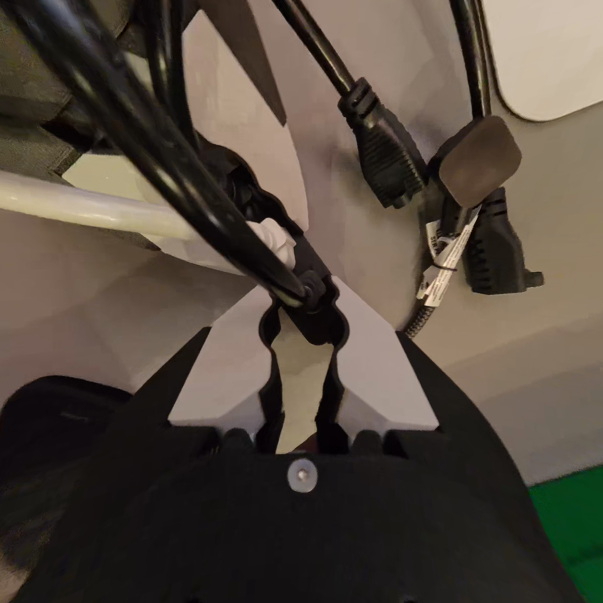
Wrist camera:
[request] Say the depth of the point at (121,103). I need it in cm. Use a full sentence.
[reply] The point at (121,103) appears at a camera distance of 4.3 cm.
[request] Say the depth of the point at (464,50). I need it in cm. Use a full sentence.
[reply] The point at (464,50) appears at a camera distance of 11.9 cm.
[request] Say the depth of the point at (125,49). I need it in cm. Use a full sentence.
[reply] The point at (125,49) appears at a camera distance of 7.6 cm.
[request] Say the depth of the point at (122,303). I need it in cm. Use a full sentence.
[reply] The point at (122,303) appears at a camera distance of 19.2 cm.
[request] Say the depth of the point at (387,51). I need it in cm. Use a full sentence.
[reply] The point at (387,51) appears at a camera distance of 15.4 cm.
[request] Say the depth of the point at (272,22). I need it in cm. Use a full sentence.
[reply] The point at (272,22) appears at a camera distance of 15.4 cm.
